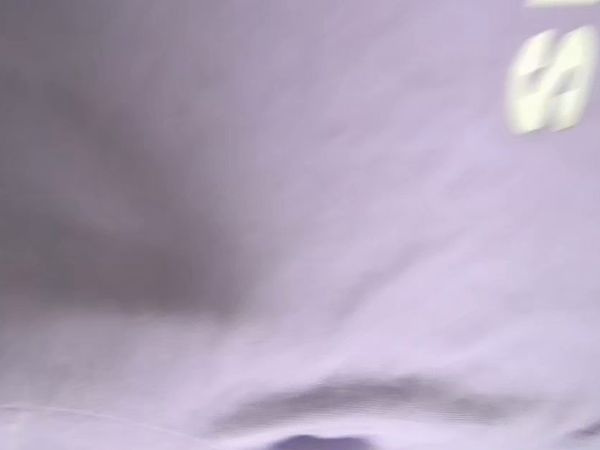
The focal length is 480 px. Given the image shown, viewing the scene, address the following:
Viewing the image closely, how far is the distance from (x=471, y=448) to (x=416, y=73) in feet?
0.469

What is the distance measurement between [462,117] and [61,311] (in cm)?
11.8

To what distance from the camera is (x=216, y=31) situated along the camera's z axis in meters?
0.104

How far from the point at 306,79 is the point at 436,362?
105 millimetres

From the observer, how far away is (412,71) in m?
0.137

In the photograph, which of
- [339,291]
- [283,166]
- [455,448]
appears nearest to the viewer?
[283,166]

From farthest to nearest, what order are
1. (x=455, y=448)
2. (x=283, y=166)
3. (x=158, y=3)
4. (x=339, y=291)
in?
(x=455, y=448)
(x=339, y=291)
(x=283, y=166)
(x=158, y=3)

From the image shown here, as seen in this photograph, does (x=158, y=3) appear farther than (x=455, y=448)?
No

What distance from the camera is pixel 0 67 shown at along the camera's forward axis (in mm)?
80

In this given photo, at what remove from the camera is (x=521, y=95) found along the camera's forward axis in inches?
6.51

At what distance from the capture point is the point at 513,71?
160mm

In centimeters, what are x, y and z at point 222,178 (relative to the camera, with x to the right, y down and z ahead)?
(-1.9, -1.0, 11.4)

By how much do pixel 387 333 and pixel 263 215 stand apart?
61 millimetres

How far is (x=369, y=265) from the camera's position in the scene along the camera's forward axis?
0.485 feet

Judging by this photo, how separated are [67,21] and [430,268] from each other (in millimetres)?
122

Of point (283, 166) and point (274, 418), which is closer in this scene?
point (283, 166)

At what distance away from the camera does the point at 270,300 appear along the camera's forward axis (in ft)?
0.433

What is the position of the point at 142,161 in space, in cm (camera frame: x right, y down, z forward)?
(-3.4, -1.3, 10.1)

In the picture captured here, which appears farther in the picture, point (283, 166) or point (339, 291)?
point (339, 291)

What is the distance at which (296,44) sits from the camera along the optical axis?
0.380 feet

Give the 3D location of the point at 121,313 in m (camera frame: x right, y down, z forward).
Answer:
(-0.042, 0.020, 0.107)

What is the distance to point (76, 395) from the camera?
0.105 metres
